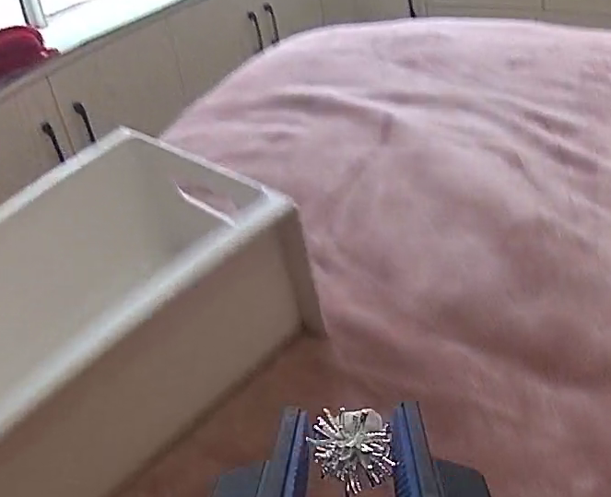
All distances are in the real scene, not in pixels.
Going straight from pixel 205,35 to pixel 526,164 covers 107.5 cm.
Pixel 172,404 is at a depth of 28.8 cm.
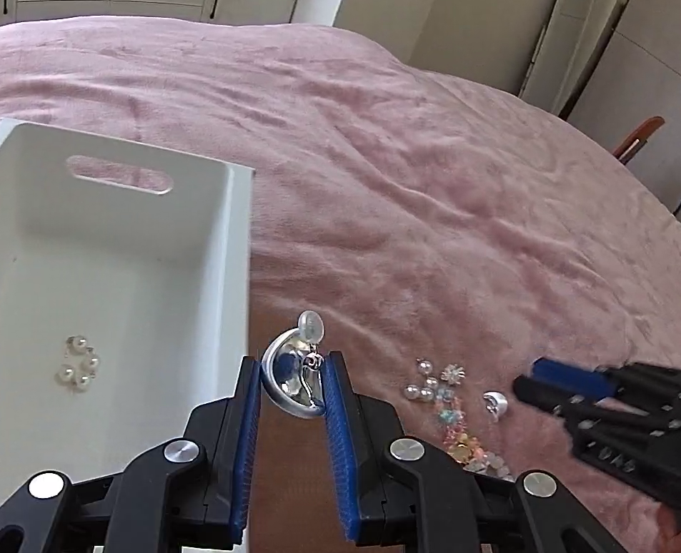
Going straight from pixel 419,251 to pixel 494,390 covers 16.1 cm.
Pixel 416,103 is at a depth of 62.9 cm.
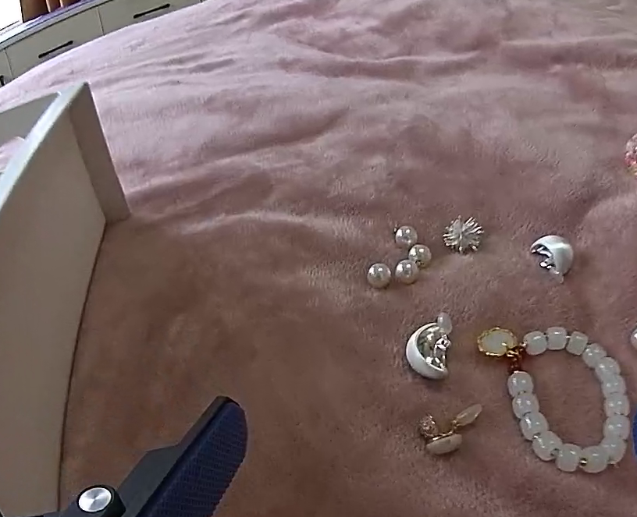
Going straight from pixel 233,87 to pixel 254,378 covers 31.4 cm.
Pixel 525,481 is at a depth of 14.5 cm.
